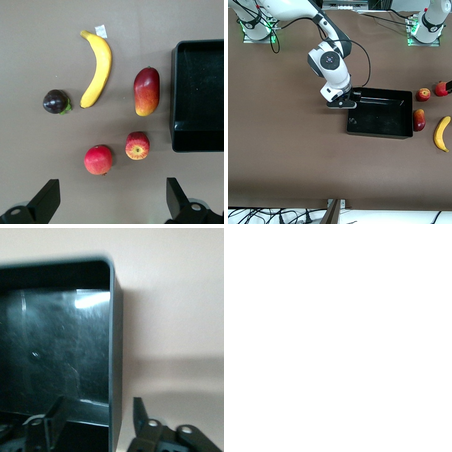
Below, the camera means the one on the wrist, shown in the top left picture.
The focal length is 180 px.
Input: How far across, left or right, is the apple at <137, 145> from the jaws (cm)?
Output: Probably 4 centimetres right.
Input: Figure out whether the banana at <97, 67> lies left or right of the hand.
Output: Left, no doubt.
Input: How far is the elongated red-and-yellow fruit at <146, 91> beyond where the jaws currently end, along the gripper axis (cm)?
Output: 27 centimetres along the approach axis.
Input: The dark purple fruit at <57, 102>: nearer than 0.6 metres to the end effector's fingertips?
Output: yes
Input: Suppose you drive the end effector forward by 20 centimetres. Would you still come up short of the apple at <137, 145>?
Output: yes
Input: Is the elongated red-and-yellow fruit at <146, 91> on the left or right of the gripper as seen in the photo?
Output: Confirmed: right.
